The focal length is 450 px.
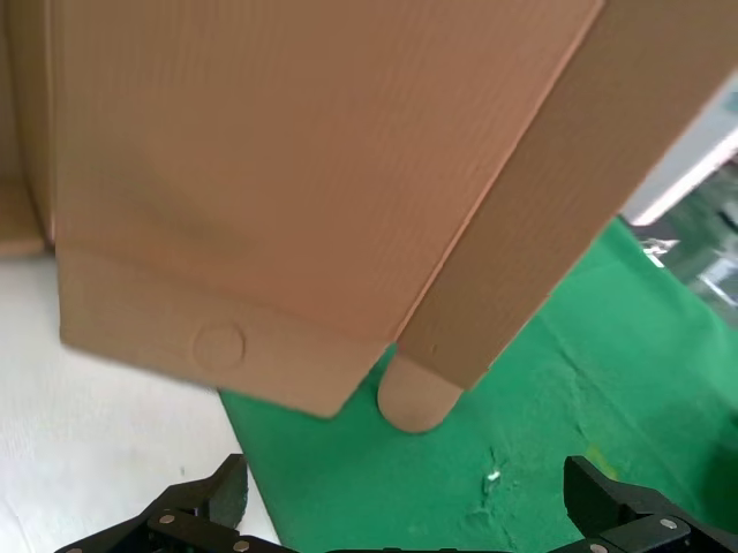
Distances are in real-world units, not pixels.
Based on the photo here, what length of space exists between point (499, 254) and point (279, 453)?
0.446 feet

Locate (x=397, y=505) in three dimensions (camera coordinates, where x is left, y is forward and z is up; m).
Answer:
(-0.012, 0.215, -0.108)

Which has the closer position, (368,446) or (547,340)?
(368,446)

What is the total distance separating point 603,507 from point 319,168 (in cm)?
14.8

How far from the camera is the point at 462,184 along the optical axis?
0.615 feet

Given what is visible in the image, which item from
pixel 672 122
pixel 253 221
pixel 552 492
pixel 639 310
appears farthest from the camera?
pixel 639 310

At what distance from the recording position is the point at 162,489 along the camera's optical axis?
178 mm

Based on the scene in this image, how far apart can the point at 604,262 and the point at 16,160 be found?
531mm

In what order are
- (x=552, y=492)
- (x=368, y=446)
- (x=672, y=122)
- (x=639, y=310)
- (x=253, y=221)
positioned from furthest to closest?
(x=639, y=310), (x=552, y=492), (x=368, y=446), (x=253, y=221), (x=672, y=122)

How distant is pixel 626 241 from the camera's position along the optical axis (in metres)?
0.581

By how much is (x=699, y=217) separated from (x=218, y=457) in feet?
14.949

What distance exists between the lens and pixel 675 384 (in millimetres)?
402

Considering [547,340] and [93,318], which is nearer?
[93,318]

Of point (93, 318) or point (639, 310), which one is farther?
point (639, 310)

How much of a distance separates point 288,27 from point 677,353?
1.547 feet

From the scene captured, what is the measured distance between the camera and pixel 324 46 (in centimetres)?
15.2

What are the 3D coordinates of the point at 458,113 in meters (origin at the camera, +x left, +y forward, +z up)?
(-0.033, 0.169, 0.062)

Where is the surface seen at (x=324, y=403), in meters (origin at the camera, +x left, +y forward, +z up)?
(0.024, 0.229, -0.063)

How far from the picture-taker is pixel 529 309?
21.5cm

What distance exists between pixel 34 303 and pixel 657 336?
19.94 inches

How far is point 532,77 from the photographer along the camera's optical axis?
0.161 meters

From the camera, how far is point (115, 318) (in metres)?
0.208

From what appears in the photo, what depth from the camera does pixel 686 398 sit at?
1.299ft
